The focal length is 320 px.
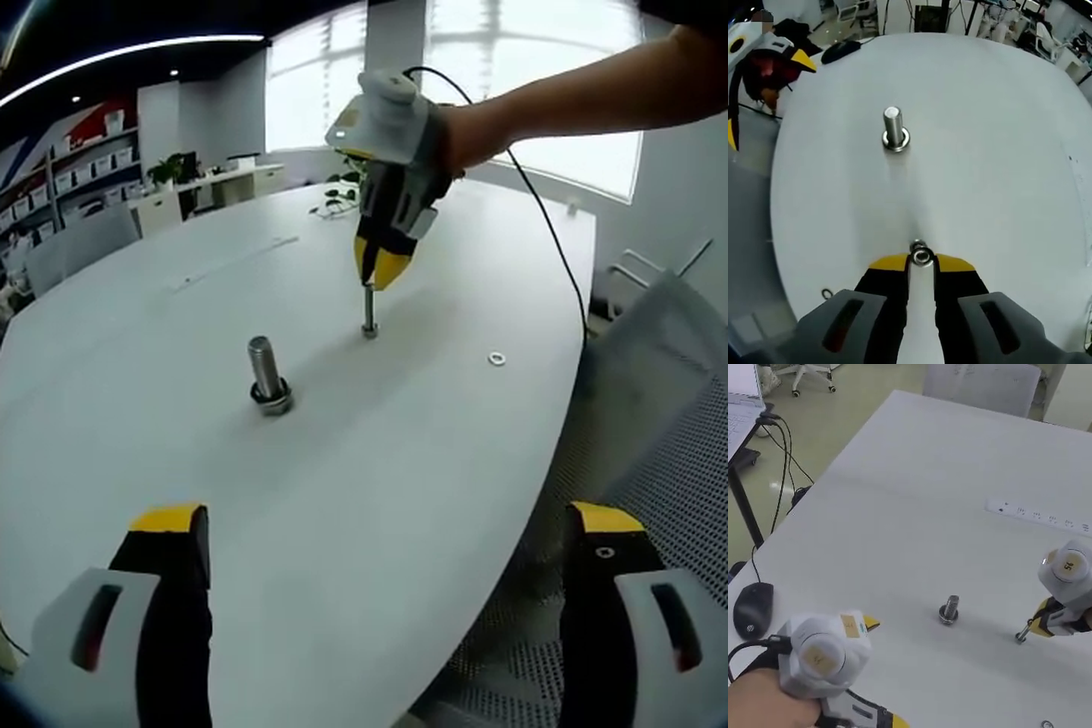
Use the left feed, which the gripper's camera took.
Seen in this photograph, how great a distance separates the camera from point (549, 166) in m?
1.70

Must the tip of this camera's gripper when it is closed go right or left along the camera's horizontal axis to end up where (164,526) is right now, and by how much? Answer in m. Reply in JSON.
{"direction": "left", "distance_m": 0.075}

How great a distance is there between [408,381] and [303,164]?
3756 millimetres

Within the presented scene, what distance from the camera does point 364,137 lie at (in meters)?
0.19

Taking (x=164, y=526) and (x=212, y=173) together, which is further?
(x=212, y=173)

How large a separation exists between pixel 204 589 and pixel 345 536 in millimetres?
129

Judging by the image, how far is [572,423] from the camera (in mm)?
265

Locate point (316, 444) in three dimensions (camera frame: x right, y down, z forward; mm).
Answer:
(-37, 62, 243)

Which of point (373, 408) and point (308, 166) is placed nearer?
point (373, 408)

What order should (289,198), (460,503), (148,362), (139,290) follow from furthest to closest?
(289,198) → (139,290) → (148,362) → (460,503)

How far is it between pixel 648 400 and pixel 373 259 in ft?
0.96

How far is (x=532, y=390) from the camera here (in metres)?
0.29

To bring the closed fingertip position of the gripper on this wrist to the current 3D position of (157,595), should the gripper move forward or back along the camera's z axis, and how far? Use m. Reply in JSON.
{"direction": "back", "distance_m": 0.062}

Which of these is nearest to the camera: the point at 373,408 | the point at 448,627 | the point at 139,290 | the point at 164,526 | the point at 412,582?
the point at 164,526

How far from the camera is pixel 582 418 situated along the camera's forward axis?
26.4 cm

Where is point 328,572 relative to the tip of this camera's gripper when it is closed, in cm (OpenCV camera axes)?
(-3.1, 6.4, 5.0)

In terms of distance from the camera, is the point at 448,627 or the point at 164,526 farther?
the point at 448,627

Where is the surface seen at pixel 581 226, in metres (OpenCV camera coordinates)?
(0.865, -0.561, 0.986)

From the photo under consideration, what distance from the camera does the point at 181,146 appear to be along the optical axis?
3361 millimetres

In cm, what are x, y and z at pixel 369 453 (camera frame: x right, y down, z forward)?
(0.4, 6.7, 23.6)

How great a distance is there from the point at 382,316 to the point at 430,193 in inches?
6.98

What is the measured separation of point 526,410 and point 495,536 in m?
0.13

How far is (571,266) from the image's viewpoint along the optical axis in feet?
1.92

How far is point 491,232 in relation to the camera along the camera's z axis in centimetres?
72.6

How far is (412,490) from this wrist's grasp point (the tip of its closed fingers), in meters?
0.10

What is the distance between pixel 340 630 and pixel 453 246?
0.65 metres

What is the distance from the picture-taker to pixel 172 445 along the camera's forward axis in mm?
234
